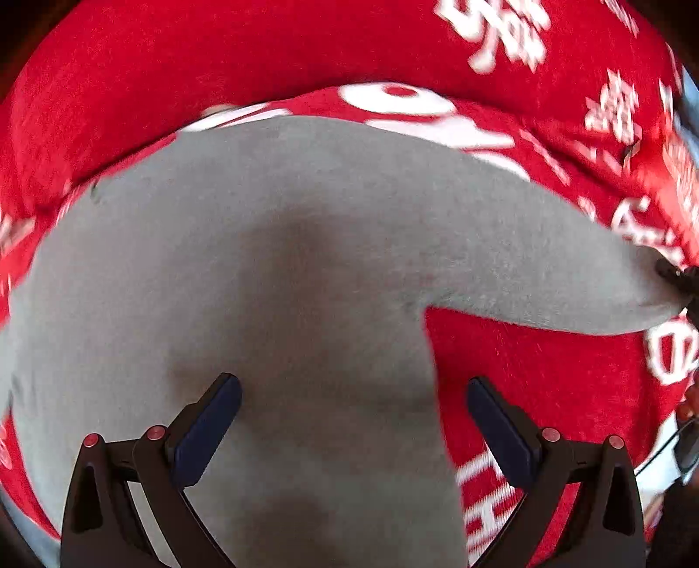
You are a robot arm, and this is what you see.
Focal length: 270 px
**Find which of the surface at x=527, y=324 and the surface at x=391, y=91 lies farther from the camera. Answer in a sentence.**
I'd go with the surface at x=391, y=91.

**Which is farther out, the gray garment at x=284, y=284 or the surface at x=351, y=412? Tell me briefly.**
Looks like the gray garment at x=284, y=284.

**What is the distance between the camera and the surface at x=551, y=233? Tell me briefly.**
Roughly 5.7 inches.

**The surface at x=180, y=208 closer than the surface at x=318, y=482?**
no

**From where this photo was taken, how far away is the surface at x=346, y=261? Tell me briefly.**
About 5.1 inches.

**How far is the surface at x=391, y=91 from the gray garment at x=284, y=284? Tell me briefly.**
Roughly 9.5 inches.

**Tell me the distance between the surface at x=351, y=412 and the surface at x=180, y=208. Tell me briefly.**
6.2 inches

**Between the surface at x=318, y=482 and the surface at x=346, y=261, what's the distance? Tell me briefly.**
Straight line: 3.9 inches.

